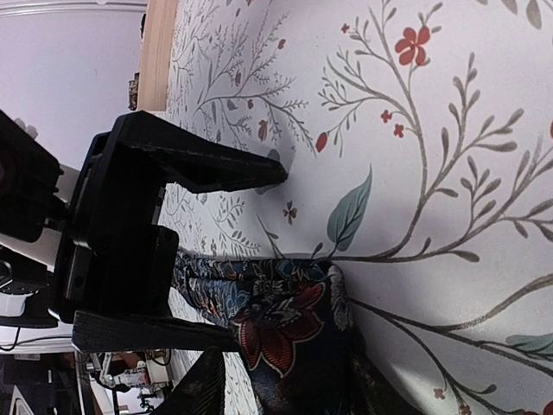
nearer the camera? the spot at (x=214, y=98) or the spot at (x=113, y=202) The spot at (x=113, y=202)
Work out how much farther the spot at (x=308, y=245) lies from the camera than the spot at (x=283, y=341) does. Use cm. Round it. 5 cm
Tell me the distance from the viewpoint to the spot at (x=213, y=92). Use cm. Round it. 23 cm
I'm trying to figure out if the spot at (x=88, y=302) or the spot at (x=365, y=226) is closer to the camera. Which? The spot at (x=365, y=226)
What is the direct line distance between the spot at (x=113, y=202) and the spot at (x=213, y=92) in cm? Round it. 14 cm
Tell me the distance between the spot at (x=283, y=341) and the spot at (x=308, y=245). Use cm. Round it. 5 cm
